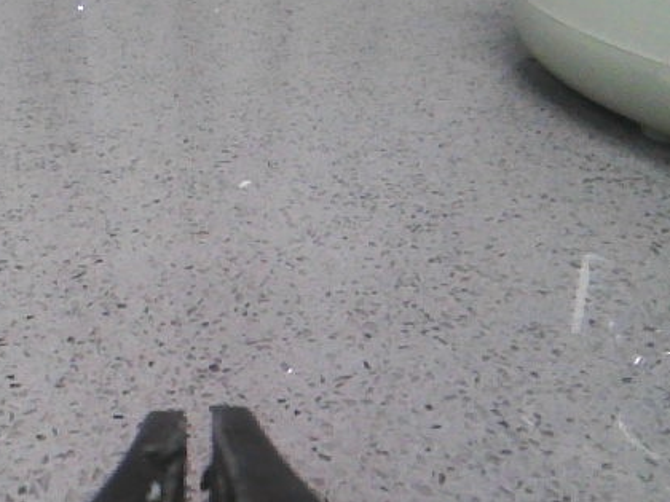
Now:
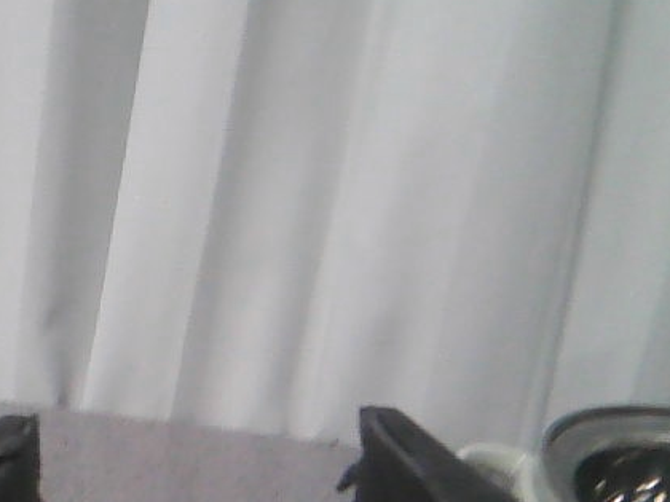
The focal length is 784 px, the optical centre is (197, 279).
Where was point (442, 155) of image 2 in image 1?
out of view
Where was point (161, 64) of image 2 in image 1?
out of view
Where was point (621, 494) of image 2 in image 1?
out of view
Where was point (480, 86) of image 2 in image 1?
out of view
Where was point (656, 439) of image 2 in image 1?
out of view
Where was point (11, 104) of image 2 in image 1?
out of view
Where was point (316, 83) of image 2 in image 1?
out of view
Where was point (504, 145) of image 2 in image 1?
out of view
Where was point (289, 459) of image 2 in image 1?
out of view
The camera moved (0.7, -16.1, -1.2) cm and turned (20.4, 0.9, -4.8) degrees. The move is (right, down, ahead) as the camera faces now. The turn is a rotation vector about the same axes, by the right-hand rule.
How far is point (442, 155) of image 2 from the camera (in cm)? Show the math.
Match in image 1: out of view, so can't triangulate
Depth ≈ 58.8 cm
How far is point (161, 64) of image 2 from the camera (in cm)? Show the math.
Match in image 1: out of view, so can't triangulate
Depth ≈ 59.1 cm
